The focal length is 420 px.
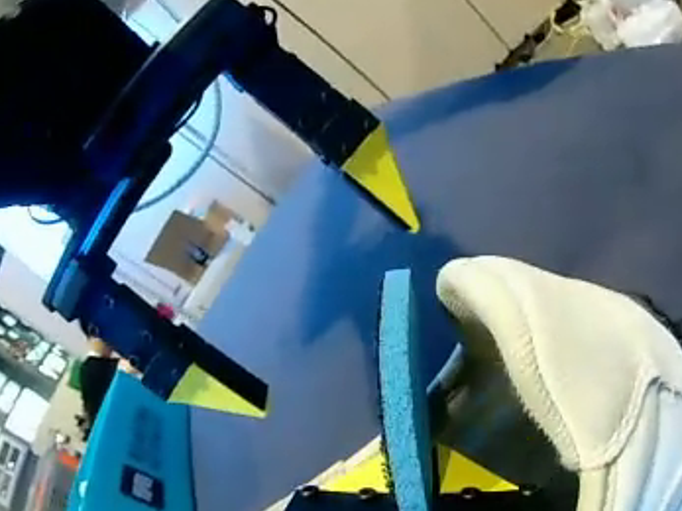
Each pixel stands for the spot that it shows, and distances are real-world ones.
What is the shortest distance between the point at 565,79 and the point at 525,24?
2.416 m

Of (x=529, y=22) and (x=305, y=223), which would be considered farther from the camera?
(x=529, y=22)

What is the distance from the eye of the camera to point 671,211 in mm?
164

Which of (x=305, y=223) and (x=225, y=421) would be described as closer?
(x=225, y=421)

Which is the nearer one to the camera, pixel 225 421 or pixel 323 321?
pixel 323 321

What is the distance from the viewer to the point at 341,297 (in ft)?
1.333

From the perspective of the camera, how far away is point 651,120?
206 mm

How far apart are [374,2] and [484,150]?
1.992 m

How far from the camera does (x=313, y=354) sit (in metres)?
0.386

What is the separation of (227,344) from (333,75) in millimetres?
1708

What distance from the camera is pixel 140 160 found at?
0.429ft

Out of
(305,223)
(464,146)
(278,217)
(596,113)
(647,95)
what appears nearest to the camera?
(647,95)

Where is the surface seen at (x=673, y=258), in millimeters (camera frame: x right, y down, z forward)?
(155, -2, 150)

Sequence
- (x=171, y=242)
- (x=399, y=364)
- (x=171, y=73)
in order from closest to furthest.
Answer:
(x=399, y=364) < (x=171, y=73) < (x=171, y=242)

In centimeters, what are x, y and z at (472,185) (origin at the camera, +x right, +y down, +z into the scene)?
(10.9, -6.0, 33.4)

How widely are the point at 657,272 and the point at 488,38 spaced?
246.2 cm

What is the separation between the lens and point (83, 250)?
5.46 inches

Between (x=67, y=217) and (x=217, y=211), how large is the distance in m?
1.704

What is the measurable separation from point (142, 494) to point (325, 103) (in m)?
0.464

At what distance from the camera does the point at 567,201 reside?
0.764 feet

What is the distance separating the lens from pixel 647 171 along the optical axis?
19.0cm

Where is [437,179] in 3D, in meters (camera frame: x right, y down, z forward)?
(0.092, -0.074, 0.392)

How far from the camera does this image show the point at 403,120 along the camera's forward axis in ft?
1.931
